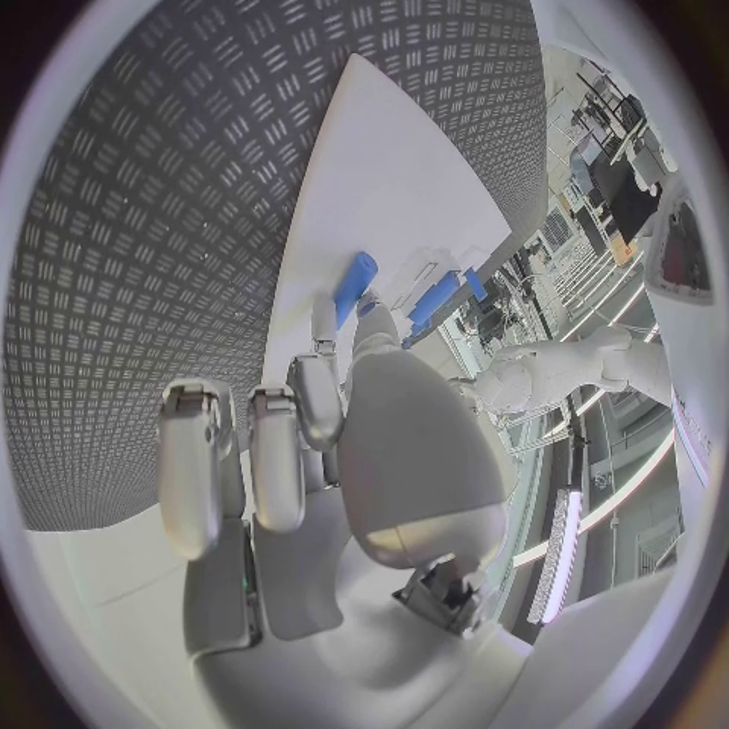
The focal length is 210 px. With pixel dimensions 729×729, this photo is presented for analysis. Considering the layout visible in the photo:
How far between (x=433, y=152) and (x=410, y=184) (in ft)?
0.061

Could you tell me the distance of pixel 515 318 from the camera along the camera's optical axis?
50.99 inches

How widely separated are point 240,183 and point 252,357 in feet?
0.354

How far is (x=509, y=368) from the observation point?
350 millimetres

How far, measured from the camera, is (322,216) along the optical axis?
0.081 m

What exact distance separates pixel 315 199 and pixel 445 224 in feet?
0.380

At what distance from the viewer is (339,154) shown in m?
0.060

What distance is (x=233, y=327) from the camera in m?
0.104

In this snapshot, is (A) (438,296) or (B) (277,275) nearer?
(B) (277,275)

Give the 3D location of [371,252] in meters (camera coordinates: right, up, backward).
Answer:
(0.009, 0.056, -0.122)

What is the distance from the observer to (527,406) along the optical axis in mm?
329

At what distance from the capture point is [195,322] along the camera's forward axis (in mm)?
82

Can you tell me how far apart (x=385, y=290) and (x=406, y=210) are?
7.4 centimetres

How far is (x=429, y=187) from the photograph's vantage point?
9.8cm

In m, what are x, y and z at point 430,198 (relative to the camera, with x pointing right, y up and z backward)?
(0.045, 0.082, -0.106)

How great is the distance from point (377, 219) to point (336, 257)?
2.8cm

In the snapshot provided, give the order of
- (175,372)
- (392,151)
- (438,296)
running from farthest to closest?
(438,296) → (175,372) → (392,151)

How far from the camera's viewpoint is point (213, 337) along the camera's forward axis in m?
0.099

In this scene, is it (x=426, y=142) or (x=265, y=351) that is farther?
(x=265, y=351)

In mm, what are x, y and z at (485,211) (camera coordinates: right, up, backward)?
(127, 120, -158)

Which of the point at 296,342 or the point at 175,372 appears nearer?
the point at 175,372

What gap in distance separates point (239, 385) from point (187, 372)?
2.21 inches

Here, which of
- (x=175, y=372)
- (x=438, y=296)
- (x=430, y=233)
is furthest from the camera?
(x=438, y=296)
